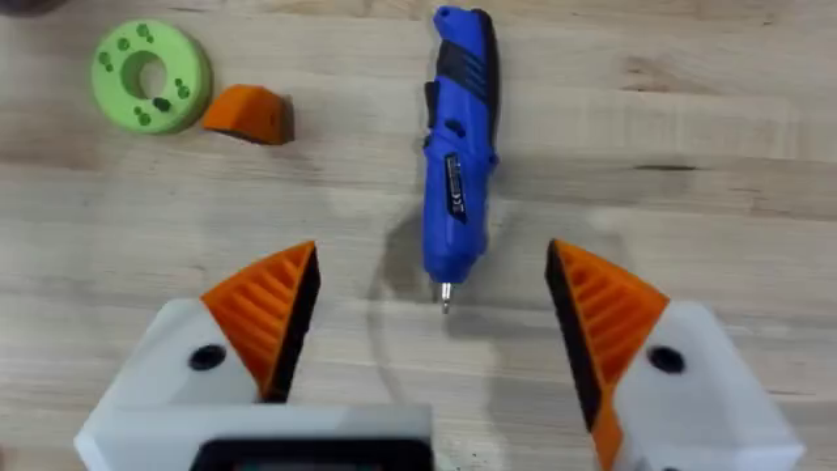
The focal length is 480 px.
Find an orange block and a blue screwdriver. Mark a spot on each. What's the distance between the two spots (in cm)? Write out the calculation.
Orange block: pixel (249, 113), depth ≈ 32.7 cm
Blue screwdriver: pixel (463, 89), depth ≈ 34.3 cm
Difference in the image plane ≈ 14.9 cm
Depth difference = 34.3 - 32.7 = 1.6 cm
Total distance = √(difference in the image plane² + depth difference²) = √(14.9² + 1.6²) = 15.0 cm
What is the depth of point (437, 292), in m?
0.390
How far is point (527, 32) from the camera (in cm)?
37.5
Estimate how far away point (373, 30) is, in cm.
38.2
